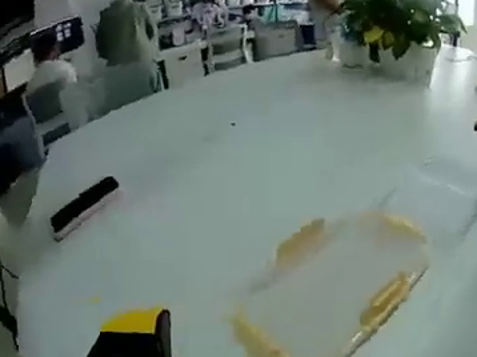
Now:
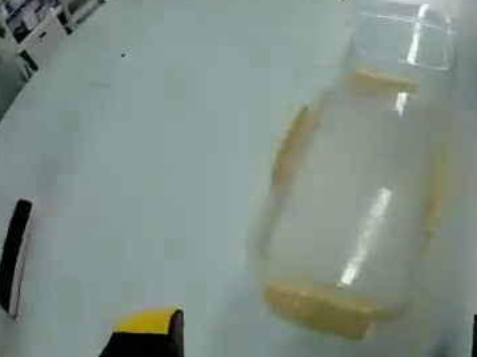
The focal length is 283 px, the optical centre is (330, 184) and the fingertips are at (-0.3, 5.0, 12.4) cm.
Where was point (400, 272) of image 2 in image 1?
[329, 349]
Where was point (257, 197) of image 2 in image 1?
[265, 262]
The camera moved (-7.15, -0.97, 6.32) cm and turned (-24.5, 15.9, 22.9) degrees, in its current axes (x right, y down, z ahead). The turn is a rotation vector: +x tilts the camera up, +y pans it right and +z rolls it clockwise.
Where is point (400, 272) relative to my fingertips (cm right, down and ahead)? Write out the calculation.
In image 1: (329, 349)
Lens distortion: noticeable, but triangulation still works here
With the camera's turn undone = (329, 349) rotated by (24.5, -15.9, -22.9) degrees = (290, 220)
Shift in x = 290 - 400 = -110 px
Pixels from centre = 290 - 330 = -40 px
Depth = (focal length · move right - pixels from centre · move ahead) / shift = (283 · (-7.15) - (-40) · 6.32) / (-110) = (-2023.45 - (-252.8)) / (-110) = -1770.65 / (-110) = 16.1 cm
Right of the camera ≈ 4.2 cm
Down from the camera ≈ 5.3 cm
Offset = (right, down, depth) - fingertips = (4.2, 5.3, 16.1) - (-0.3, 5.0, 12.4) = (4.5, 0.3, 3.7) cm
Would the fingertips close on that exact spot? no
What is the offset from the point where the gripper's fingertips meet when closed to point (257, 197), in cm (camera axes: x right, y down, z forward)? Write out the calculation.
In image 1: (265, 262)
Lens distortion: small
With the camera's turn undone = (265, 262) rotated by (24.5, -15.9, -22.9) degrees = (195, 179)
Shift in x = 195 - 257 = -62 px
Pixels from centre = 195 - 330 = -135 px
Depth = (focal length · move right - pixels from centre · move ahead) / shift = (283 · (-7.15) - (-135) · 6.32) / (-62) = (-2023.45 - (-853.2)) / (-62) = -1170.25 / (-62) = 18.9 cm
Right of the camera = (x - centre x) · depth / focal length = (257 - 330) · 18.9 / 283 = -4.9 cm
Down from the camera = (y - centre y) · depth / focal length = (197 - 184) · 18.9 / 283 = 0.9 cm
Offset = (right, down, depth) - fingertips = (-4.9, 0.9, 18.9) - (-0.3, 5.0, 12.4) = (-4.6, -4.1, 6.5) cm
Would the fingertips close on that exact spot? no
